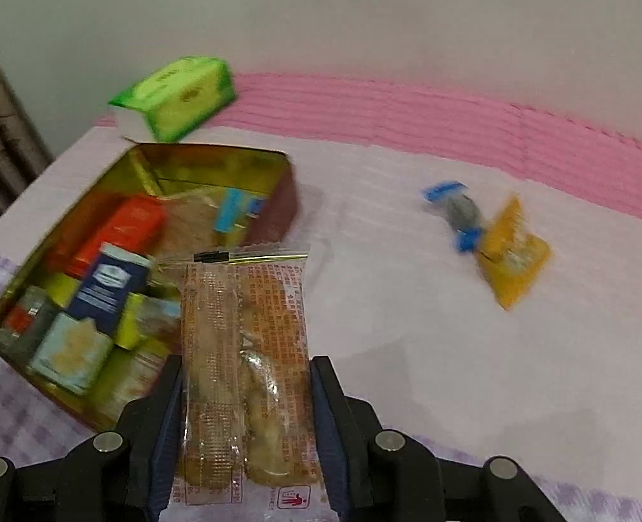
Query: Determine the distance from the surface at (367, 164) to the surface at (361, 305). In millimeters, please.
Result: ~151 millimeters
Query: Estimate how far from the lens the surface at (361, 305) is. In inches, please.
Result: ~10.2 inches
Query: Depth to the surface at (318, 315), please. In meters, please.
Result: ~0.257 meters
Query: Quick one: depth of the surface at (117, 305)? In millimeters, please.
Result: ~248 millimeters
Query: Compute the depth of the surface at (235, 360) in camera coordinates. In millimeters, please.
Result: ~107 millimeters
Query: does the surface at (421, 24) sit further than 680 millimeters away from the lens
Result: no
